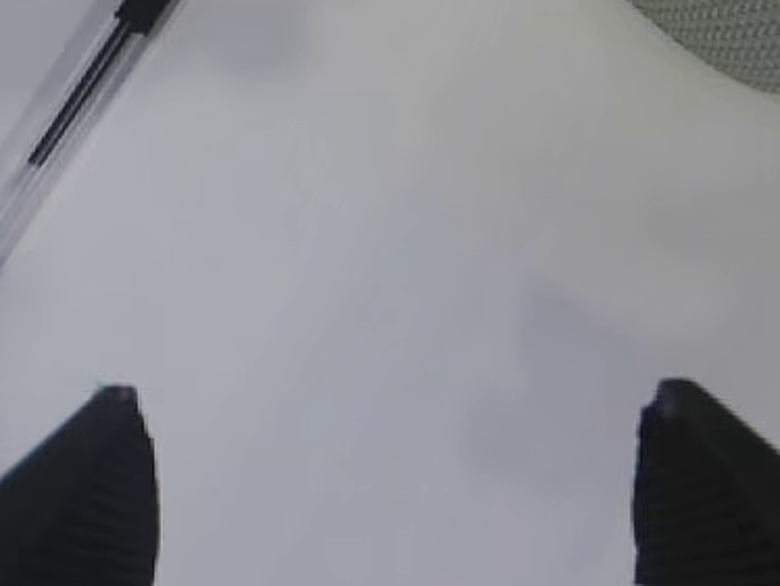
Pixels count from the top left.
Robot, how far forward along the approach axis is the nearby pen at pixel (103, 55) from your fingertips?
176 millimetres
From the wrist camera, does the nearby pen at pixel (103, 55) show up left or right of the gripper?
Left
